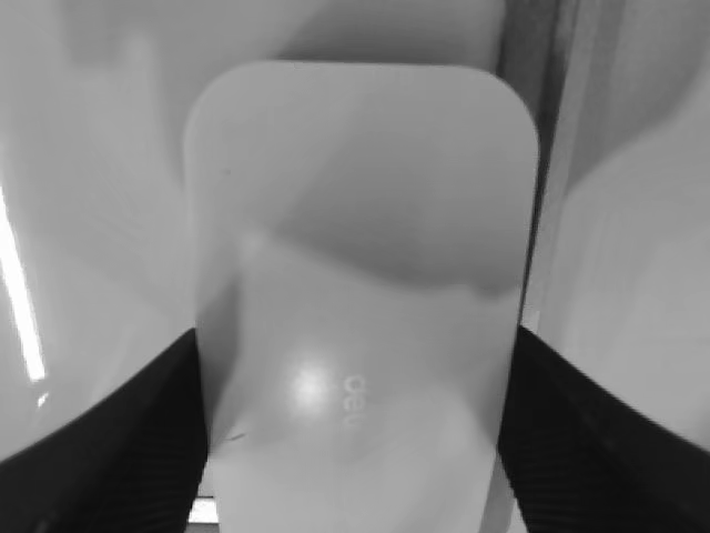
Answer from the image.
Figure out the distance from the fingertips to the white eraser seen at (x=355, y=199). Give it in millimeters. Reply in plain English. Close to 42 mm.
